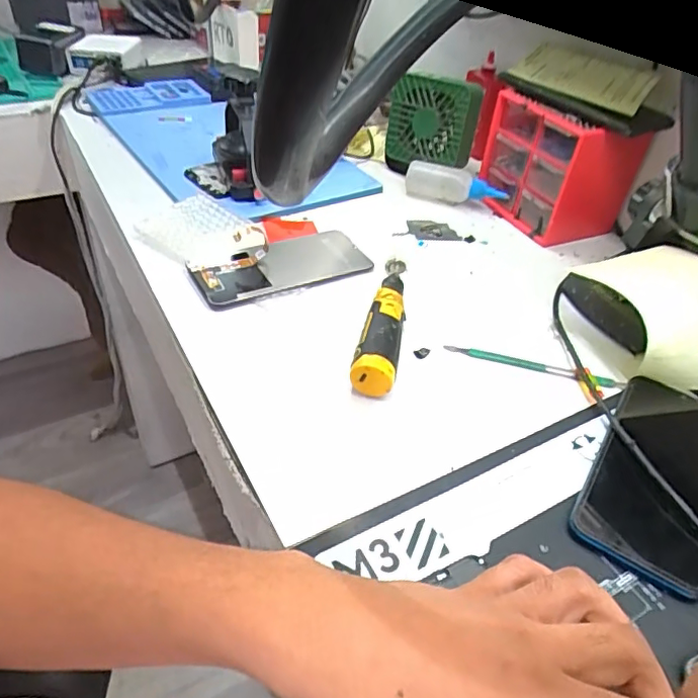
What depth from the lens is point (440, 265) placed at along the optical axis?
0.537 m

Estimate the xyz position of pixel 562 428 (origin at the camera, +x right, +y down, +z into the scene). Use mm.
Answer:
(149, 55, 392)

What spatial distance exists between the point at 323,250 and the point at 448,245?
0.428ft

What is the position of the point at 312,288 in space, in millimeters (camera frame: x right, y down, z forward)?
(-32, -53, 494)

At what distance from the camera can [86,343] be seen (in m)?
1.427

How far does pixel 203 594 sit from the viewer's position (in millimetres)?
231

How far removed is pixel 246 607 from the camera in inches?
8.77

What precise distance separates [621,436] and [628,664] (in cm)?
17.3

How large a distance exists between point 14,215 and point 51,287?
0.250 m

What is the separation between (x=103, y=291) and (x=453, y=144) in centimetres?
60.8

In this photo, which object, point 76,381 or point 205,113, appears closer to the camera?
point 205,113

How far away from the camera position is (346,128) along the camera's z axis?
271 mm

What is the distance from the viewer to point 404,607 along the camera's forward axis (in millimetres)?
232

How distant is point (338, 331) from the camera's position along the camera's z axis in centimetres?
53.6

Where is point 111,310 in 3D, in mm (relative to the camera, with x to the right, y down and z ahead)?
(-398, -65, 944)

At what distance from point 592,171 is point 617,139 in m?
0.034

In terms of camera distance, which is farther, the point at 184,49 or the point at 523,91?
the point at 184,49

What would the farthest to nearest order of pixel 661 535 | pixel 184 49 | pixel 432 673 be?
pixel 184 49 → pixel 661 535 → pixel 432 673

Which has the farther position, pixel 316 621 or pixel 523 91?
pixel 523 91

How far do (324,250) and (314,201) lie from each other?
0.282 feet

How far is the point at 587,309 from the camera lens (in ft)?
1.601

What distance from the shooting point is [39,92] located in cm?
73.6

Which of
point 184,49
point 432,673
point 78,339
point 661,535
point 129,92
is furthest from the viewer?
point 78,339
